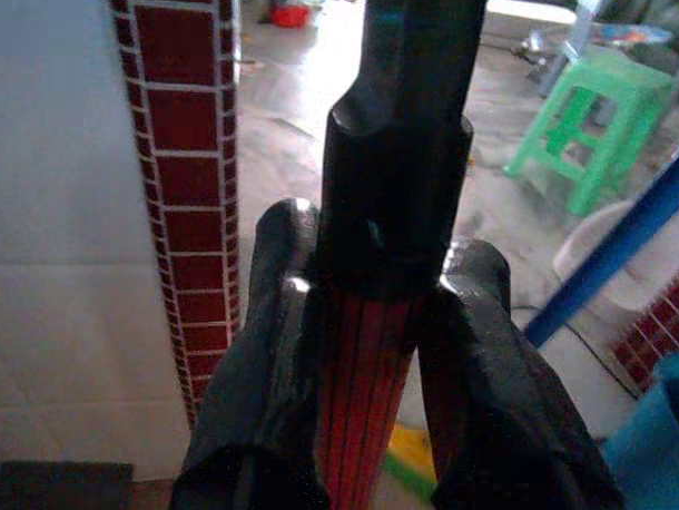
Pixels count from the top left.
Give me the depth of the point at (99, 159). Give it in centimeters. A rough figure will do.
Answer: 32 cm, roughly.
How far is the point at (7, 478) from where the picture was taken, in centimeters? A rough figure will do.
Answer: Maybe 60 cm.
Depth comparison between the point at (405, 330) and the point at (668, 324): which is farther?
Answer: Probably the point at (668, 324).
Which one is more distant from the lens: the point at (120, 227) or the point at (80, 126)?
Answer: The point at (120, 227) is farther.
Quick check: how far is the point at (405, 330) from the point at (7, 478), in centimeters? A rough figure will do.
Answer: About 74 cm, straight-line.
